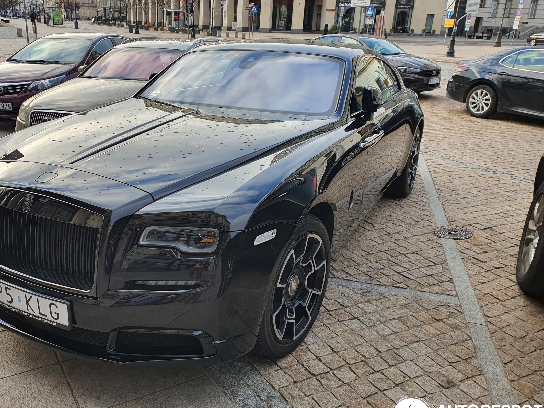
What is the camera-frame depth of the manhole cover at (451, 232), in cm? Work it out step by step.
Edges: (434, 230), (472, 234)
Real span across the line of sight ≈ 37.9 cm
Apparent span = sqrt((472 - 434)^2 + (234 - 230)^2) = 38 px
Focal length ≈ 500 px
Depth = focal length * real span / apparent span = 500 * 37.9 / 38 = 498.7 cm
